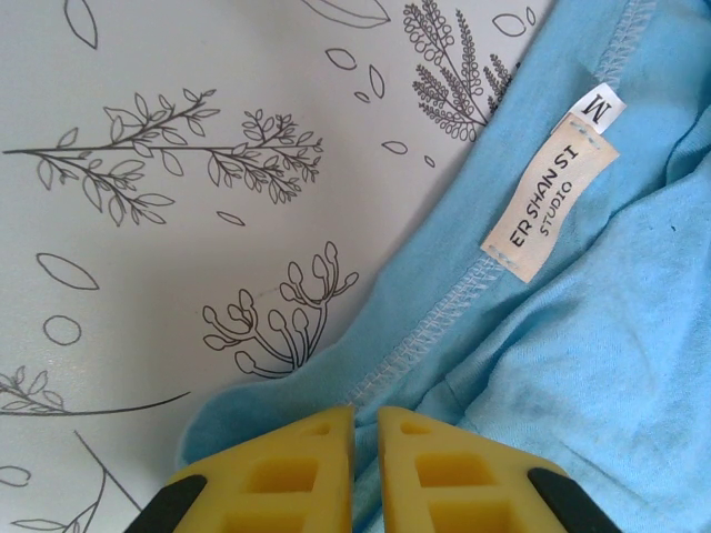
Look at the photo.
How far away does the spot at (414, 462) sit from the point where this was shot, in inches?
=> 2.7 inches
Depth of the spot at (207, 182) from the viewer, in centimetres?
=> 8.6 centimetres
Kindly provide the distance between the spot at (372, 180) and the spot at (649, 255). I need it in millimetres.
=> 80 millimetres
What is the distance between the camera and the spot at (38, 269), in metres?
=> 0.079 metres
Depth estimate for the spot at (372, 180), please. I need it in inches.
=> 3.8 inches
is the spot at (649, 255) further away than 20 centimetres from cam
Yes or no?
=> No
